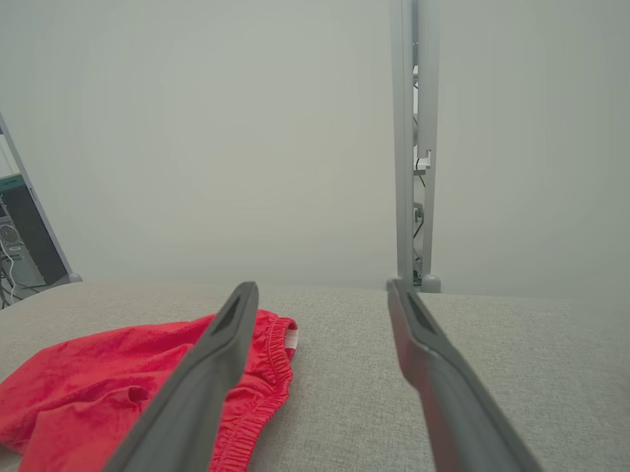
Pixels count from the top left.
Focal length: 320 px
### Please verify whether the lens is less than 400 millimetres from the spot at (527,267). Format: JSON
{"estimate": false}

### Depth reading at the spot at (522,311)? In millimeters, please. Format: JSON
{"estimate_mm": 339}

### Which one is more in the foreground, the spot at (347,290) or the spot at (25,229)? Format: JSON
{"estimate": "spot at (347,290)"}

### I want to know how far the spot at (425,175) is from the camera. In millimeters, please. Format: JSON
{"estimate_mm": 620}

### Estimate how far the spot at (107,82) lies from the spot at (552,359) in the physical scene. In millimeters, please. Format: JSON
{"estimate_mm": 906}

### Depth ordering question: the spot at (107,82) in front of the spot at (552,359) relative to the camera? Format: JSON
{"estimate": false}

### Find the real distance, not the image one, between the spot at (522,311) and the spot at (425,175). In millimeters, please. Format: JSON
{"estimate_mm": 343}

